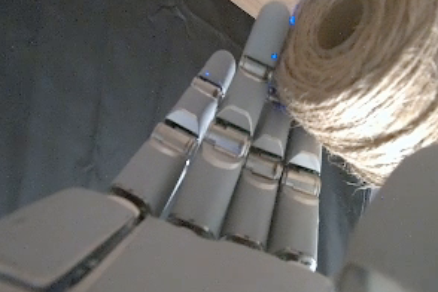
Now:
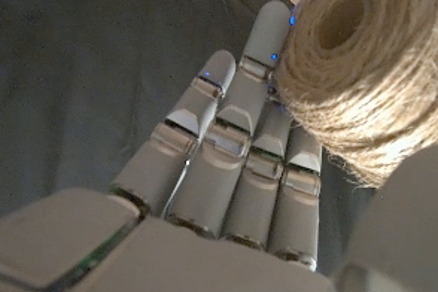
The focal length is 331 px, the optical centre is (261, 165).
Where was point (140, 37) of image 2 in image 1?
[100, 59]
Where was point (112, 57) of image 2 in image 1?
[72, 79]
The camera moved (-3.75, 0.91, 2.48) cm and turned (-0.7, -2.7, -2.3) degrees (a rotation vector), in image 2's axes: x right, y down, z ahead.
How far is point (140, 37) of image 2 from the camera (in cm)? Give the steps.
Match in image 1: (100, 59)
Lens distortion: small, but non-square pixels can throw off triangulation
Depth ≈ 48.7 cm
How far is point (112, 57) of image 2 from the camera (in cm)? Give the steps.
Match in image 1: (72, 79)
Lens distortion: small, but non-square pixels can throw off triangulation
Depth ≈ 46.7 cm
